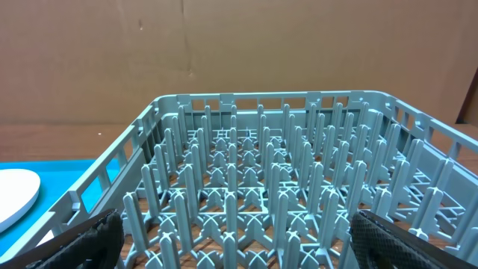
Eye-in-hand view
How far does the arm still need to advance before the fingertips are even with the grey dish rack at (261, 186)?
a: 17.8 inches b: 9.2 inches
b
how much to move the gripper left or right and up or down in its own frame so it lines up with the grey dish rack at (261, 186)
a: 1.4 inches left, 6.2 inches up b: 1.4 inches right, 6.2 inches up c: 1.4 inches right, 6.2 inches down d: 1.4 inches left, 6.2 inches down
c
